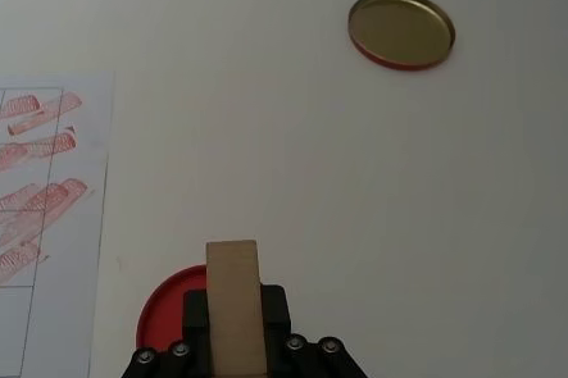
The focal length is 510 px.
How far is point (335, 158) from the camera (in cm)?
26.8
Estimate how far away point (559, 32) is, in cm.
31.6
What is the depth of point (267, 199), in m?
0.26
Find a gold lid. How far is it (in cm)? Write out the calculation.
Pixel: (403, 31)
Opposite edges: (351, 13), (450, 47)
Size in the image = √((450 - 351)² + (47 - 13)²) = 105 px
Real size ≈ 6.3 cm
Distance from the camera = focal length × real size / size in the image = 510 × 6.3 / 105 = 30.6 cm
